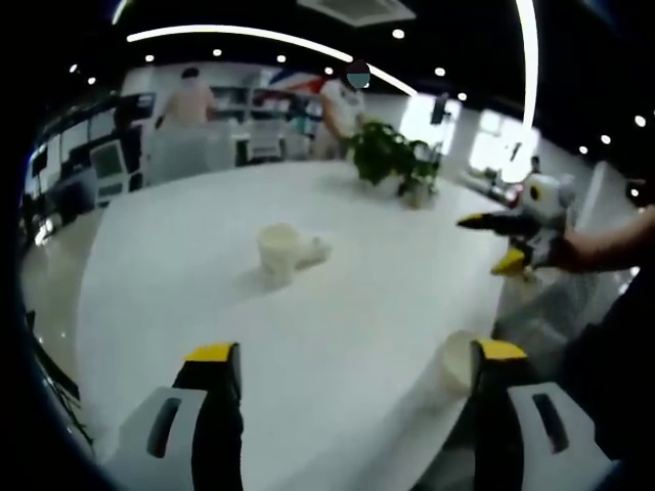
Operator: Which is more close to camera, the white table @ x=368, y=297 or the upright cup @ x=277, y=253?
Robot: The upright cup
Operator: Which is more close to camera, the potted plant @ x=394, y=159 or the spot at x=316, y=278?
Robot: The spot at x=316, y=278
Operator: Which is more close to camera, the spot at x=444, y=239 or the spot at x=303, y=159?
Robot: The spot at x=444, y=239
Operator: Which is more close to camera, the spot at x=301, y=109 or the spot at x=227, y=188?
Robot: The spot at x=227, y=188
